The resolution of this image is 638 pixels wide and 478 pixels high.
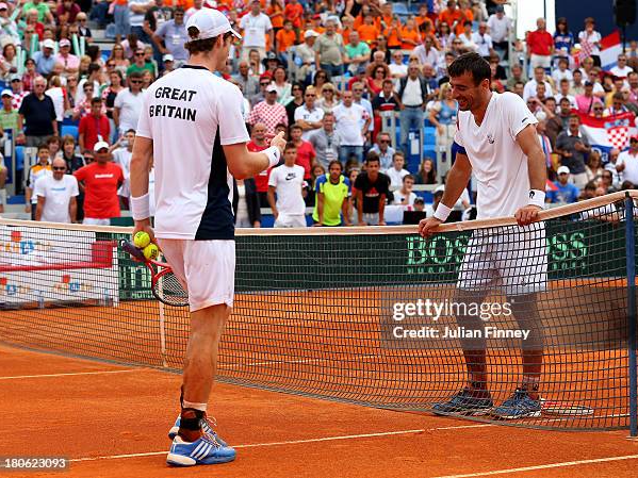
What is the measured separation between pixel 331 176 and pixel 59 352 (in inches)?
303

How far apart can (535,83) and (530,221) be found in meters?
18.5

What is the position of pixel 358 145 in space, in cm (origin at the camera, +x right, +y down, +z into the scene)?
(74, -176, 2220)

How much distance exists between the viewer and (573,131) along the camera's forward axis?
24.1 m

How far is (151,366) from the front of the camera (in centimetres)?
1193

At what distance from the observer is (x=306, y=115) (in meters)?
22.0

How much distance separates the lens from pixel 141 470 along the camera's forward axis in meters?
6.78

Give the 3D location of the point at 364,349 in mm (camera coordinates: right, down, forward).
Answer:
(440, 1064, 11366)

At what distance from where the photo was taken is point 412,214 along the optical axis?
804 inches

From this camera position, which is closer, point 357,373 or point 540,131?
point 357,373

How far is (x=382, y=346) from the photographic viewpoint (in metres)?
10.6

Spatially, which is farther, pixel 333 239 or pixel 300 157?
pixel 300 157

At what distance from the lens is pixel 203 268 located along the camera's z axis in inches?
272

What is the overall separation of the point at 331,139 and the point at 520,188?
13430mm

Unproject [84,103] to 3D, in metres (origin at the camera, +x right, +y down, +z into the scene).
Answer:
(-4.20, -2.42, 21.21)

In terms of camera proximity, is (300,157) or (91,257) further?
(300,157)

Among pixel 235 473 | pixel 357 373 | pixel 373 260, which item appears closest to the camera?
pixel 235 473

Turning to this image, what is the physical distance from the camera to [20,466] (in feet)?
22.5

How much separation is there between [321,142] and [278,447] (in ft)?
48.2

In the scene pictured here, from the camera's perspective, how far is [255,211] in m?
19.4

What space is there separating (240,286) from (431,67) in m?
13.6

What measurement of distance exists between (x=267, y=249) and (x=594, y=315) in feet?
17.6

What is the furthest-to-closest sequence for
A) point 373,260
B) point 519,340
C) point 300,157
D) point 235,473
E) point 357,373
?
point 300,157 → point 373,260 → point 357,373 → point 519,340 → point 235,473
